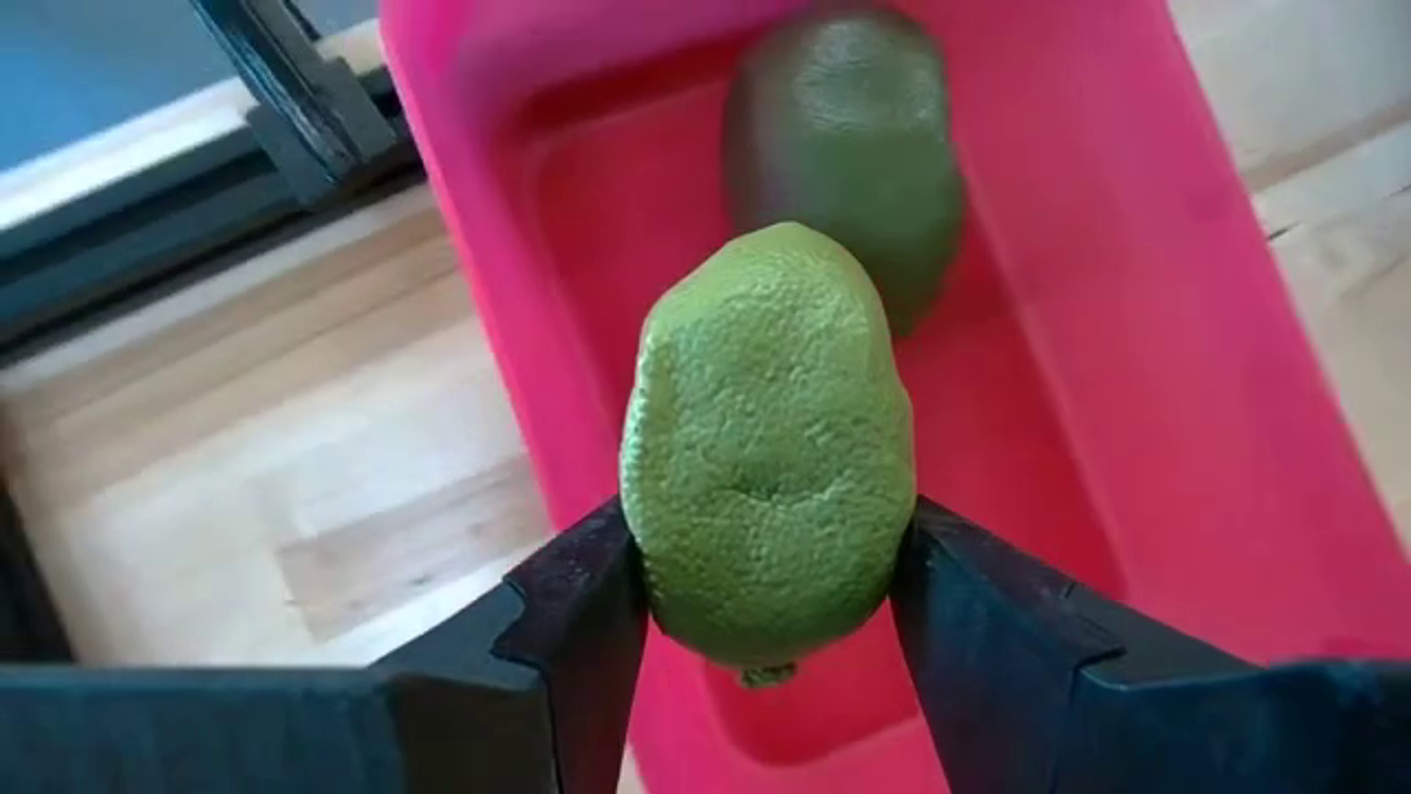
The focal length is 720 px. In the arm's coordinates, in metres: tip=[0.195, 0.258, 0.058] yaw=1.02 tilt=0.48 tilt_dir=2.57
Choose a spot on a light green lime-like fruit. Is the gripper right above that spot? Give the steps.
Light green lime-like fruit: at (768, 442)
Spot straight below the gripper: (776, 527)
Gap right in the picture ≈ -0.003 m
Gap up in the picture ≈ 0.011 m
Picture right, in the arm's axes = (cos(yaw), sin(yaw)) = (cos(1.02), sin(1.02)) = (0.523, 0.852)
Picture up, in the arm's axes = (-sin(yaw), cos(yaw)) = (-0.852, 0.523)
Move = gap right * picture right + gap up * picture up = -0.003 * (0.523, 0.852) + 0.011 * (-0.852, 0.523) = (-0.011, 0.003) m
Goal = tip + move = (0.195, 0.258) + (-0.011, 0.003) = (0.184, 0.261) m
Length of the move = sqrt((-0.011)^2 + 0.003^2) = 0.011 m
Lined up (within 0.02 m)? 0.011 < 0.02, so yes
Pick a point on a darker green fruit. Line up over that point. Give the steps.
Darker green fruit: at (849, 153)
Spot straight below the gripper: (776, 527)
Gap right in the picture ≈ 0.017 m
Gap up in the picture ≈ 0.069 m
Picture right, in the arm's axes = (cos(yaw), sin(yaw)) = (cos(1.02), sin(1.02)) = (0.523, 0.852)
Picture up, in the arm's axes = (-sin(yaw), cos(yaw)) = (-0.852, 0.523)
Move = gap right * picture right + gap up * picture up = 0.017 * (0.523, 0.852) + 0.069 * (-0.852, 0.523) = (-0.050, 0.051) m
Goal = tip + move = (0.195, 0.258) + (-0.050, 0.051) = (0.145, 0.309) m
Length of the move = sqrt((-0.050)^2 + 0.051^2) = 0.071 m
Lined up to begin with (within 0.02 m)? 0.071 >= 0.02, so no
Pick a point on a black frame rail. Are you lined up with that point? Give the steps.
Black frame rail: at (309, 100)
Spot straight below the gripper: (776, 527)
Gap right in the picture ≈ -0.099 m
Gap up in the picture ≈ 0.092 m
Picture right, in the arm's axes = (cos(yaw), sin(yaw)) = (cos(1.02), sin(1.02)) = (0.523, 0.852)
Picture up, in the arm's axes = (-sin(yaw), cos(yaw)) = (-0.852, 0.523)
Move = gap right * picture right + gap up * picture up = -0.099 * (0.523, 0.852) + 0.092 * (-0.852, 0.523) = (-0.130, -0.036) m
Goal = tip + move = (0.195, 0.258) + (-0.130, -0.036) = (0.065, 0.222) m
Length of the move = sqrt((-0.130)^2 + (-0.036)^2) = 0.135 m
Lined up (within 0.02 m)? 0.135 >= 0.02, so no
